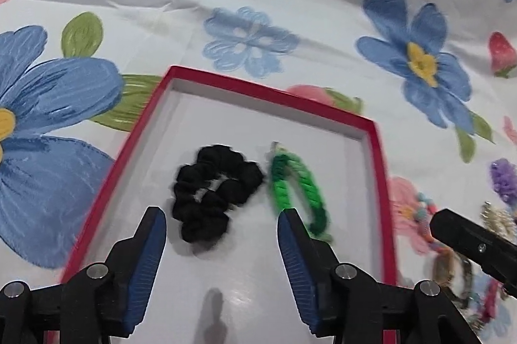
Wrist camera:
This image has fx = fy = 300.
1. Looking at the black scrunchie, how wide is it? Round it. Tell me briefly.
About 0.04 m.
